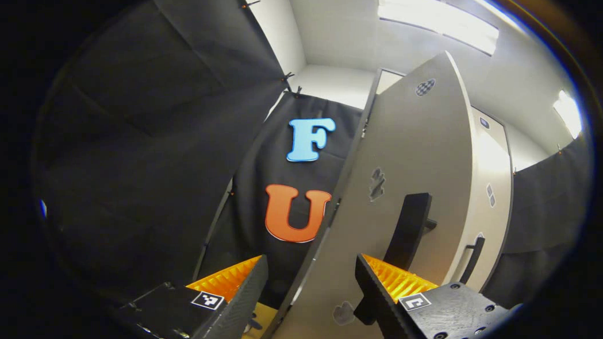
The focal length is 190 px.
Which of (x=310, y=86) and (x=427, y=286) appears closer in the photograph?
(x=427, y=286)

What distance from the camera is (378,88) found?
0.41m

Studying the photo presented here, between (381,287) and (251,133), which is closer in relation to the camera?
(381,287)

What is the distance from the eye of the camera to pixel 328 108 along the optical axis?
102.0cm

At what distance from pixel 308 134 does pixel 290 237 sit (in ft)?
1.90

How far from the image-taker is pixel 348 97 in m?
1.71

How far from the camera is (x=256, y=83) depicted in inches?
30.84

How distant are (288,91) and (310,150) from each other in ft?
1.84

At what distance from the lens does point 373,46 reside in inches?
54.84

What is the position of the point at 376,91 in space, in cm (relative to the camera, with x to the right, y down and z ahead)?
(18.7, -23.2, 40.4)

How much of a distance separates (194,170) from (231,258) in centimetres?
48.2

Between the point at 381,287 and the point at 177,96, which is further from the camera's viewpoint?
the point at 177,96

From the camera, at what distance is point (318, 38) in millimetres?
1558

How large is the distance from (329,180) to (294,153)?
0.23m

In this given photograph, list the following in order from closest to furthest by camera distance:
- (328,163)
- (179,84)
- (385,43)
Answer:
(179,84)
(328,163)
(385,43)

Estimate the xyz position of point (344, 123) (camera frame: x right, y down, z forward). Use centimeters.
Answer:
(23.2, -29.5, 97.5)

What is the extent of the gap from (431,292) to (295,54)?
2265mm

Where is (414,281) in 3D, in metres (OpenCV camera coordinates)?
(0.067, 0.078, 0.076)

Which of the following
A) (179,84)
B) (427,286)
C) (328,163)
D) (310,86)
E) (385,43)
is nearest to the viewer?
(427,286)

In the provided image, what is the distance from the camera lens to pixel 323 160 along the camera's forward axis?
0.89 metres

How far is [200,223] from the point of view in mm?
690

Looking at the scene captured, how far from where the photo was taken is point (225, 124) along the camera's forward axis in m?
0.70

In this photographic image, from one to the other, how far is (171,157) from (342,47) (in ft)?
6.66
